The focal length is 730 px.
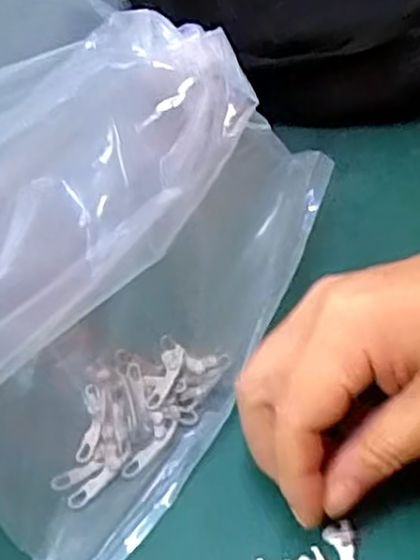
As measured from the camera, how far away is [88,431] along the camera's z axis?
300mm

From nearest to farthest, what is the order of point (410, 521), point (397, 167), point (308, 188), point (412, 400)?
1. point (412, 400)
2. point (410, 521)
3. point (308, 188)
4. point (397, 167)

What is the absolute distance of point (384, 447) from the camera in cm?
24.8

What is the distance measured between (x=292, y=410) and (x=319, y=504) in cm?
3.8

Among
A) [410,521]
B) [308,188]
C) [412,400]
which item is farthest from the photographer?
[308,188]

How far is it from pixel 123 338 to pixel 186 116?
10.6 cm

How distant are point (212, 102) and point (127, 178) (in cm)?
3.9

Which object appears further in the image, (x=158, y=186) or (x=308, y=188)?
(x=308, y=188)

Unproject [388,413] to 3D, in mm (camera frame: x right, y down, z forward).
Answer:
(61, 45, 247)

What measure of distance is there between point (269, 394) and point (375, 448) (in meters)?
0.041

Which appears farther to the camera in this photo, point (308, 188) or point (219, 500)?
point (308, 188)

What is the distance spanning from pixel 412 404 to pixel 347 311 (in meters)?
0.039

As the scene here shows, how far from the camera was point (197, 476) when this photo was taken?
286 millimetres

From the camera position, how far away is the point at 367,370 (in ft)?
0.769

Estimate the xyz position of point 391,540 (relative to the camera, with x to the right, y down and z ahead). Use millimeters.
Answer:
(66, 95, 266)

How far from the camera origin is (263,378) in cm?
26.1

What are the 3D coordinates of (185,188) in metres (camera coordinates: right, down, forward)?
(-0.009, -0.032, 0.257)

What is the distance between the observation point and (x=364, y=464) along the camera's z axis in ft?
0.824

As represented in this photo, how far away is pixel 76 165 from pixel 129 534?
0.137 meters

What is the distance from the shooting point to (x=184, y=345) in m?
0.317

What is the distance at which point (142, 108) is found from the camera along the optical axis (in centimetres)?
24.5

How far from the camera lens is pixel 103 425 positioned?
0.302m
